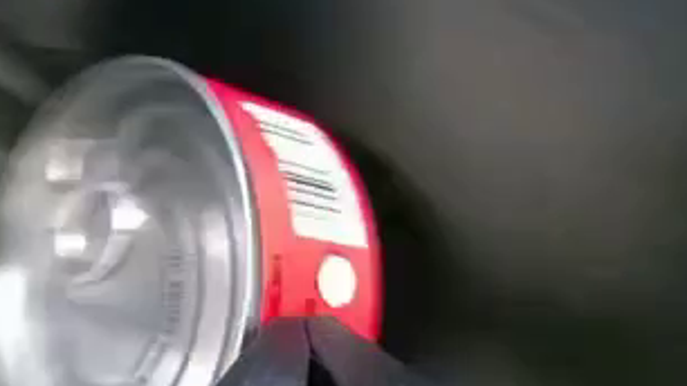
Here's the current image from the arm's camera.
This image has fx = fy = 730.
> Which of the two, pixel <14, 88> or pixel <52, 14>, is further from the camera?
Pixel <52, 14>.
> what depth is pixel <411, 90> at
15.8 centimetres.
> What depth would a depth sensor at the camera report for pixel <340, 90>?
16.5 centimetres.
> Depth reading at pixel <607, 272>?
14.3 centimetres.
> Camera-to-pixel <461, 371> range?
15.4 centimetres.
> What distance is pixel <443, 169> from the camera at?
15.5 centimetres.
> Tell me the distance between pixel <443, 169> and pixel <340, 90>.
2.9 centimetres.
